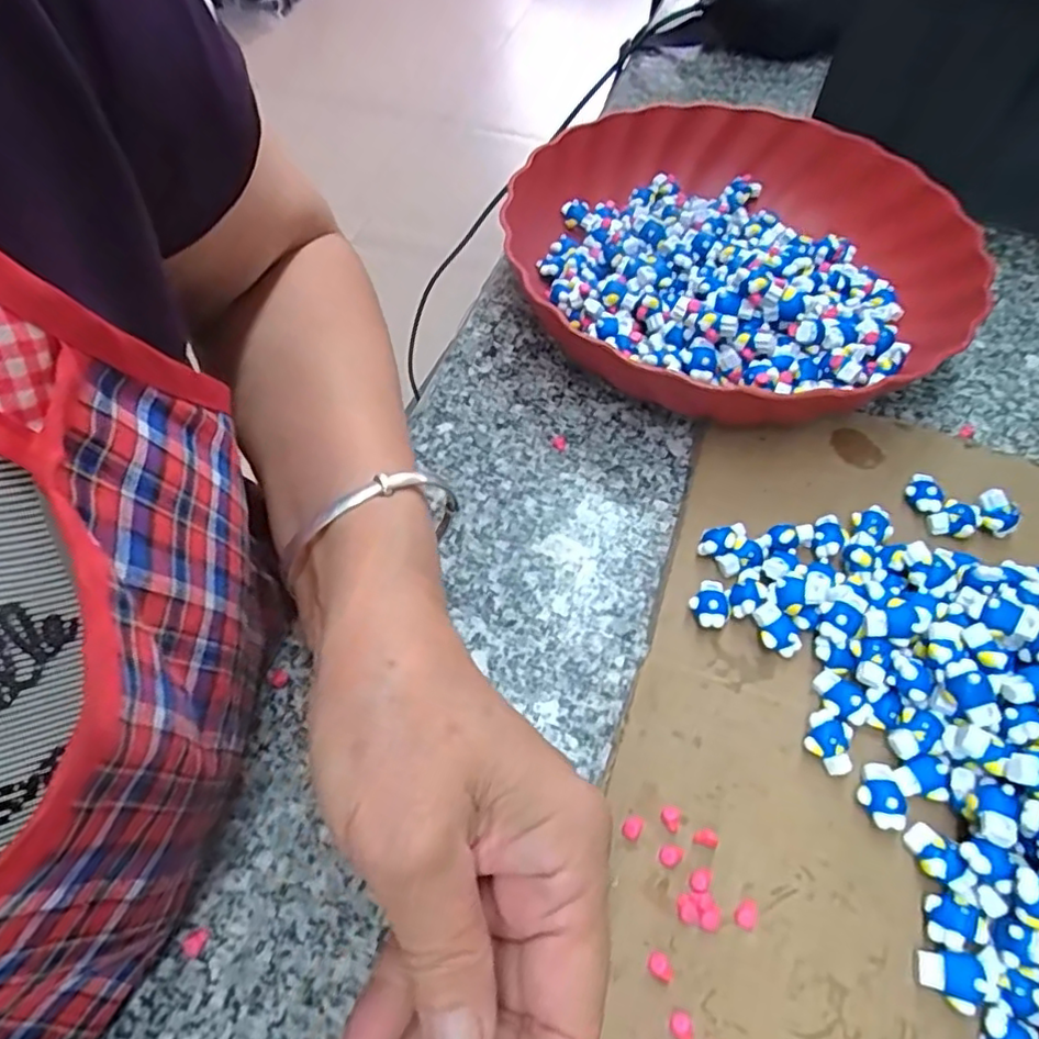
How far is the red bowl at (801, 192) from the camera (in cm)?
37.7
